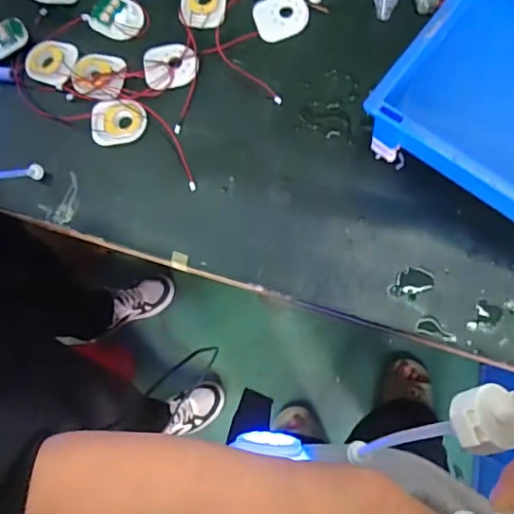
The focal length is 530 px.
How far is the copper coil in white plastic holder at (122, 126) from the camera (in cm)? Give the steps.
Edges: (90, 123), (147, 123)
True size ≈ 6.1 cm
Apparent size = 147 - 90 = 57 px
Depth = focal length × true size / apparent size = 530 × 6.1 / 57 = 56.7 cm
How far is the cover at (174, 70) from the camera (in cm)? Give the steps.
Edges: (143, 66), (198, 66)
True size ≈ 6.0 cm
Apparent size = 198 - 143 = 55 px
Depth = focal length × true size / apparent size = 530 × 6.0 / 55 = 57.8 cm
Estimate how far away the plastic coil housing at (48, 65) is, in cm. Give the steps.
Edges: (27, 53), (73, 70)
True size ≈ 5.4 cm
Apparent size = √((73 - 27)² + (70 - 53)²) = 49 px
Depth = focal length × true size / apparent size = 530 × 5.4 / 49 = 58.4 cm
